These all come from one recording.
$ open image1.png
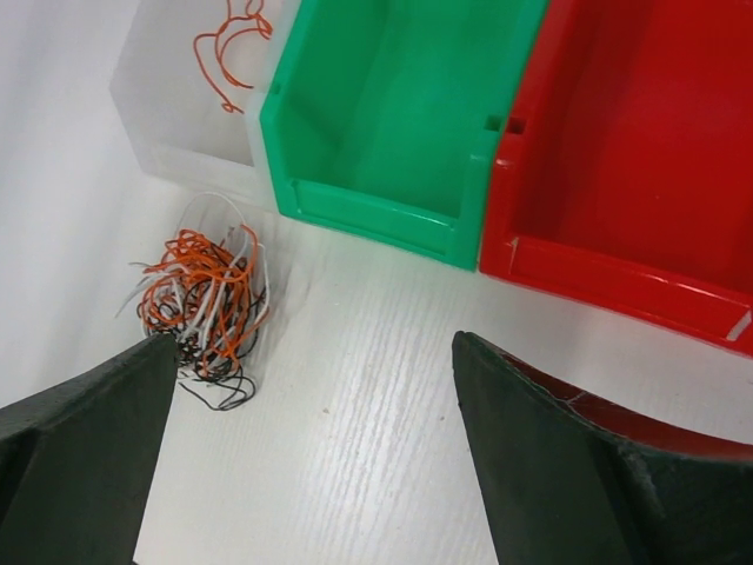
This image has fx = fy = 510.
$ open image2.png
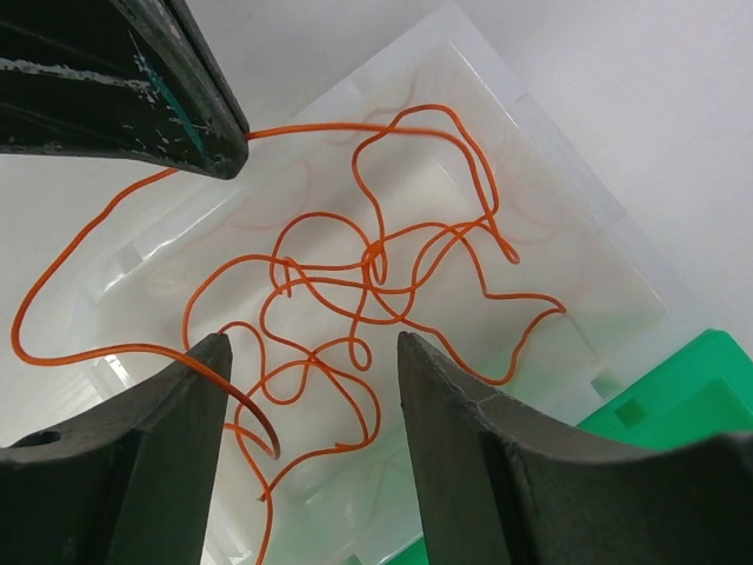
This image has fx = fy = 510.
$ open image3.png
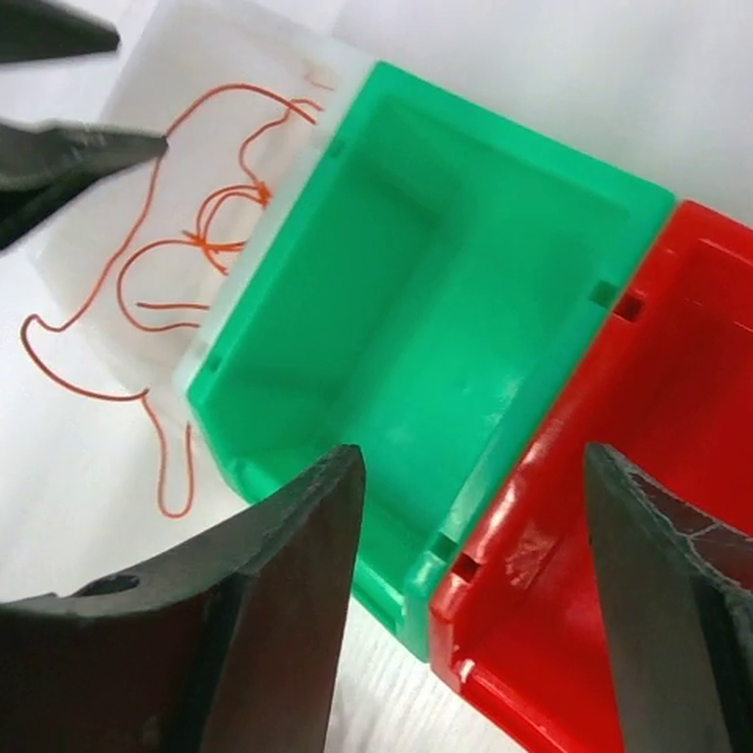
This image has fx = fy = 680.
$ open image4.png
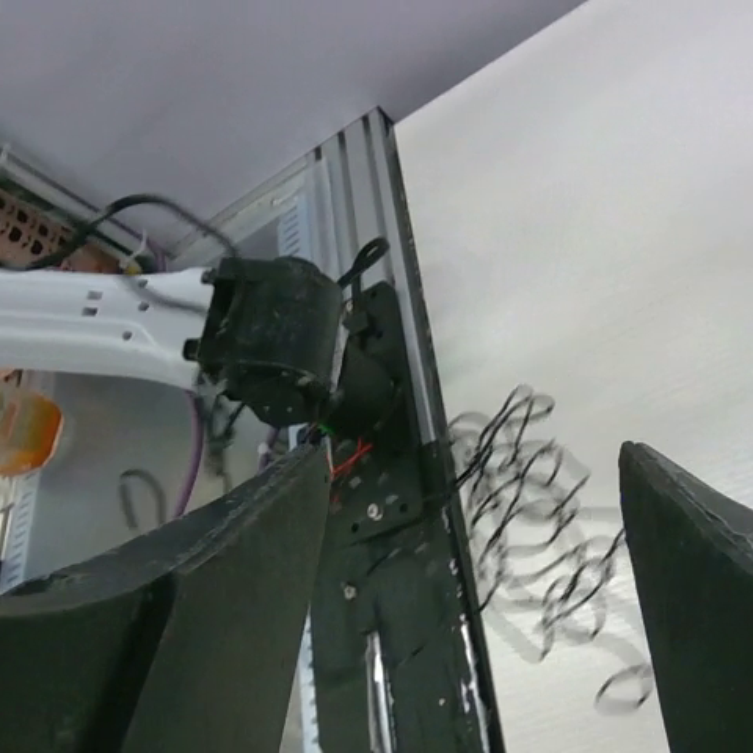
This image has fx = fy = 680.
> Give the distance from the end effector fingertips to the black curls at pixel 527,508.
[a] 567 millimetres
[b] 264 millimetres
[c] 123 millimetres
[b]
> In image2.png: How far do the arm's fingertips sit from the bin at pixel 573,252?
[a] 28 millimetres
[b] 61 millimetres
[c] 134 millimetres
[c]
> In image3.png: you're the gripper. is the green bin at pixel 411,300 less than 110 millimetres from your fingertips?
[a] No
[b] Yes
[a]
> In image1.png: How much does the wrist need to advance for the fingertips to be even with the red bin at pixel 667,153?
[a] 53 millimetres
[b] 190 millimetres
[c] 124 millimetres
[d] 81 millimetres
[c]
